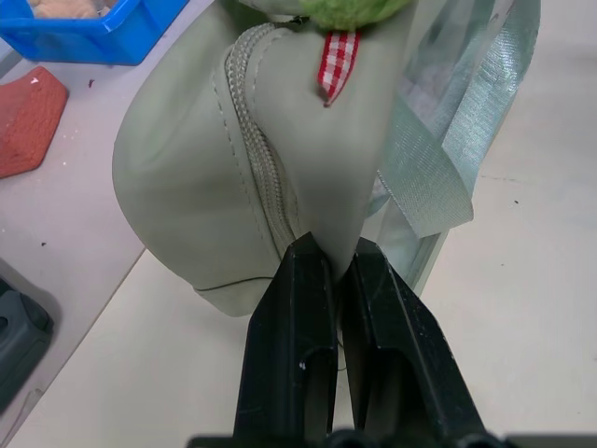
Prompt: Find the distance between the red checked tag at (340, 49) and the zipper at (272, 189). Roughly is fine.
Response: Straight line: 4 centimeters.

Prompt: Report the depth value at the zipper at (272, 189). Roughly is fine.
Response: 9 centimeters from the camera.

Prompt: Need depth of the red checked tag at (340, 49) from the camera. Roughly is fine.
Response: Looks like 7 centimeters.

